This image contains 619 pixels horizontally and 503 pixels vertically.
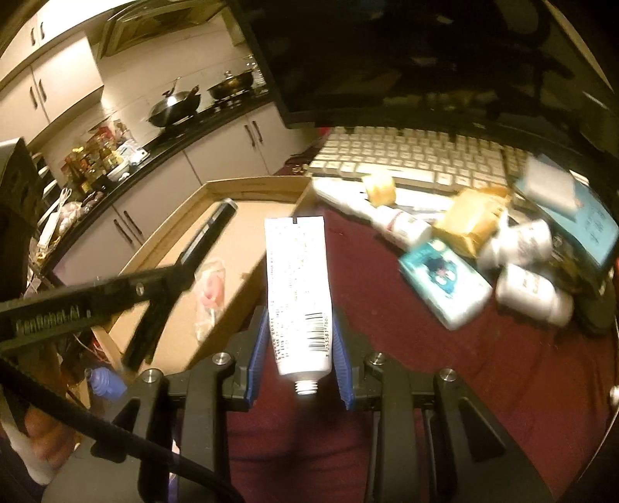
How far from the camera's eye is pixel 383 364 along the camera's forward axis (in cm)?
7.4

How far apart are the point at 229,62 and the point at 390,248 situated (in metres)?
1.801

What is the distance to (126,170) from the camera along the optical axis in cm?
77.5

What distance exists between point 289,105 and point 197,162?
708 mm

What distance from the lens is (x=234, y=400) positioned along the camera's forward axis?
0.064 metres

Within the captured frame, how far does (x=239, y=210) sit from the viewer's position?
35.1 centimetres

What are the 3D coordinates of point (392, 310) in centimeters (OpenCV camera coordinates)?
(7.7, 4.5, 18.2)

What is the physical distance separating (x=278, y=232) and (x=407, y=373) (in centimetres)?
10.6

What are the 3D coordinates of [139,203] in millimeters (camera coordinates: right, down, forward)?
(-638, -206, 789)

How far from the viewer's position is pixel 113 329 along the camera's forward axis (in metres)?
0.246

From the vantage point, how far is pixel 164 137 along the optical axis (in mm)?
1043

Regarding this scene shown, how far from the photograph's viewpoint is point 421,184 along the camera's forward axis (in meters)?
0.253

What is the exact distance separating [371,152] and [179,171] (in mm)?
867

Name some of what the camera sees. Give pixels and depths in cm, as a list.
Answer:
- box [251,186]: 34.3 cm
- teal packet [444,279]: 16.7 cm
- keyboard [417,155]: 27.6 cm
- yellow pouch [471,224]: 16.1 cm
- dark red cloth [406,348]: 15.6 cm
- long white tube [347,201]: 26.5 cm

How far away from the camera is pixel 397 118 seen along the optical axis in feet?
1.004

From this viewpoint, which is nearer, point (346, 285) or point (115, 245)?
point (346, 285)

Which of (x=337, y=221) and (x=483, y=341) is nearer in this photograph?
(x=483, y=341)

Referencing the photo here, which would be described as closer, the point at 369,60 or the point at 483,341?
the point at 483,341
